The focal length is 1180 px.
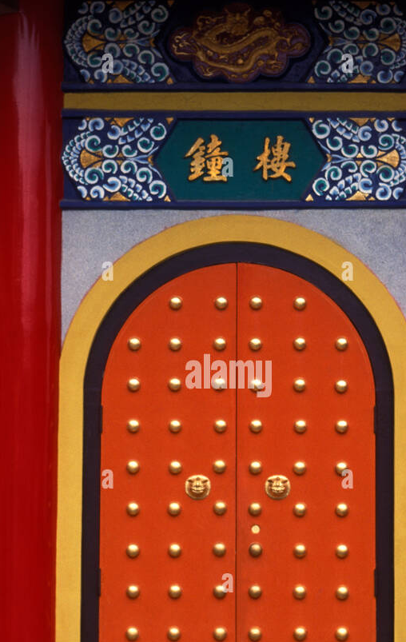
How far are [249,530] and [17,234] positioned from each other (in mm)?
1851

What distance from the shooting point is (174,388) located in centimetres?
587

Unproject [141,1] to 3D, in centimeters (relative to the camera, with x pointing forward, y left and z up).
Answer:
(620, 31, 163)

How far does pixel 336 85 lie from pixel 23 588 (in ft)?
9.75

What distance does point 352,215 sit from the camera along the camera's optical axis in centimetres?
601

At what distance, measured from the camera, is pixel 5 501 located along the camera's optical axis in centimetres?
568

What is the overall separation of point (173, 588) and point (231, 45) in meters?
2.77

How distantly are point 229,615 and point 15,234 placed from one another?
7.04ft

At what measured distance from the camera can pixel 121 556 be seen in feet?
18.9

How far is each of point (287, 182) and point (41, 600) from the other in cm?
242

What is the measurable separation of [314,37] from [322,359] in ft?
5.44

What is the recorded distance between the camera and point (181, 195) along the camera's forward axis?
604 cm

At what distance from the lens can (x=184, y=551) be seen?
575cm

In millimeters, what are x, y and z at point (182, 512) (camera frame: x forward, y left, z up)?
(5783, 102, -949)

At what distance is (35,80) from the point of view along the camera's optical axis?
236 inches

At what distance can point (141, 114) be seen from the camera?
20.0 feet

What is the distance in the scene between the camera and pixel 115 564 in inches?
227

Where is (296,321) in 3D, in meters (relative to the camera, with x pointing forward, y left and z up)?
(5.93, -0.47, 0.00)
